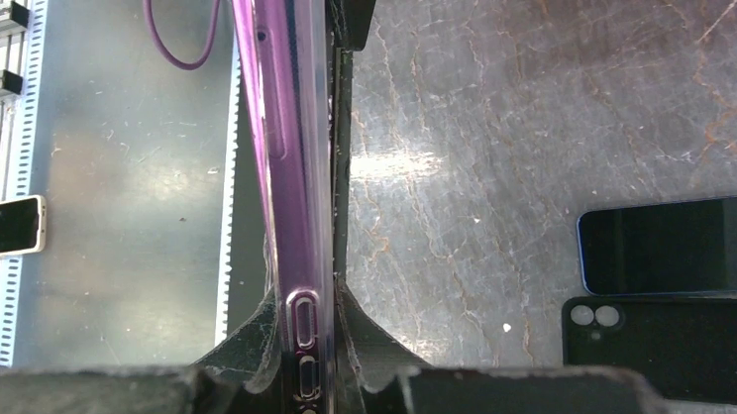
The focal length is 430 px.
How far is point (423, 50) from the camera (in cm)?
42.4
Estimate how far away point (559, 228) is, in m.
0.366
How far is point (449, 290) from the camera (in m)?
0.396
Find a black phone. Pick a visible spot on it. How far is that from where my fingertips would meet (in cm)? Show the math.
Where the fingertips would meet: pixel (311, 289), depth ≈ 14.9 cm
Black phone: pixel (659, 248), depth ≈ 33.5 cm
Forward = object depth − fingertip depth = 33.5 − 14.9 = 18.6 cm
Right of the fingertips ≈ 27.3 cm
Down from the fingertips ≈ -1.0 cm
Total distance = √(forward² + right² + down²) = √(18.6² + 27.3² + (-1.0)²) = 33.0 cm
